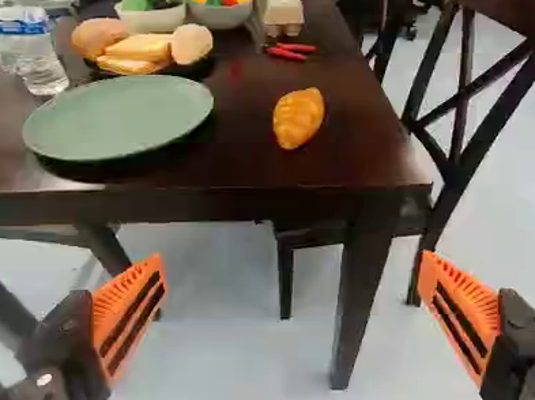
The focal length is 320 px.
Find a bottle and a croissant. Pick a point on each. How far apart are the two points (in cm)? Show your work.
Bottle: at (30, 36), depth ~ 46.3 cm
Croissant: at (298, 119), depth ~ 41.1 cm
Difference across the image ~ 41.4 cm
Depth difference = 46.3 - 41.1 = 5.2 cm
Total distance = sqrt(difference across the image**2 + depth difference**2) = sqrt(41.4**2 + 5.2**2) = 41.7 cm
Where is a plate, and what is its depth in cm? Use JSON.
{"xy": [121, 119], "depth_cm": 45.4}
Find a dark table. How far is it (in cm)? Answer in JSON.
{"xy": [237, 159], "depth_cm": 39.8}
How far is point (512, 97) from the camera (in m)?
0.566
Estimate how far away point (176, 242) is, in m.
1.205
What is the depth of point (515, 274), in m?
1.105
